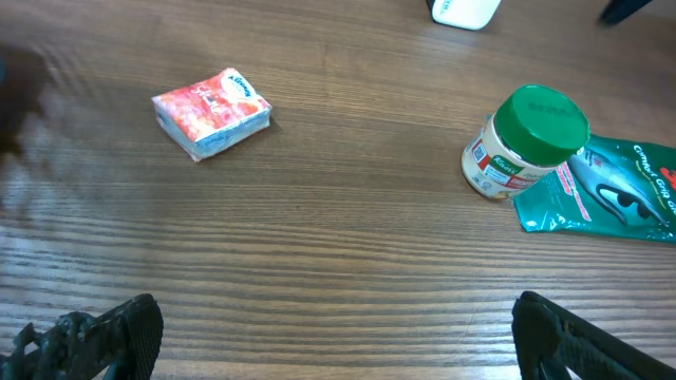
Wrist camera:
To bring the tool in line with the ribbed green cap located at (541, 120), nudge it right.
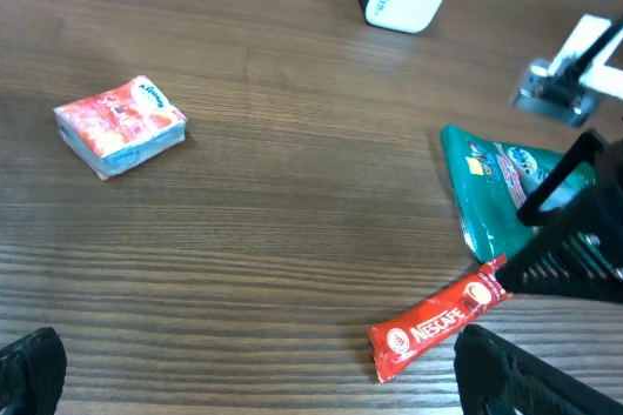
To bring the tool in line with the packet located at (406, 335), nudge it right.
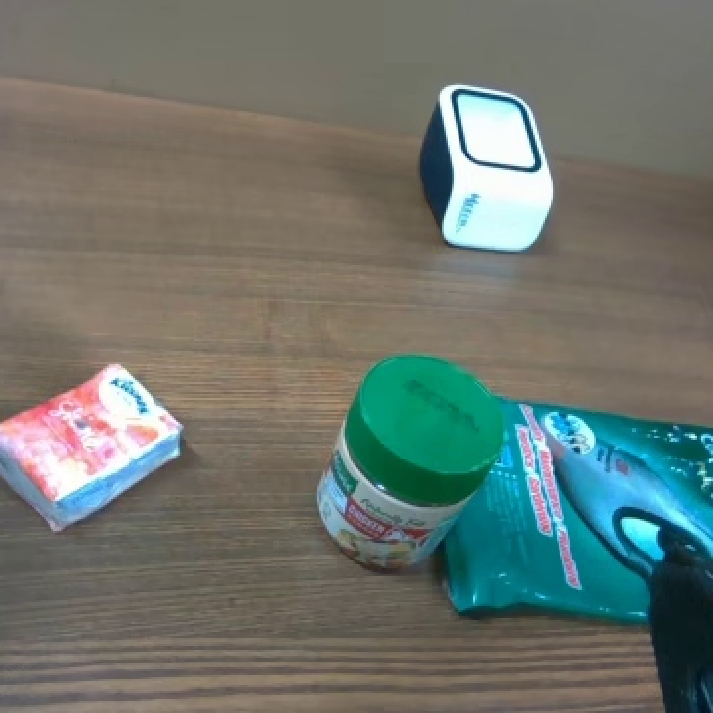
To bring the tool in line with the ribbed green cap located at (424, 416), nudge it right.
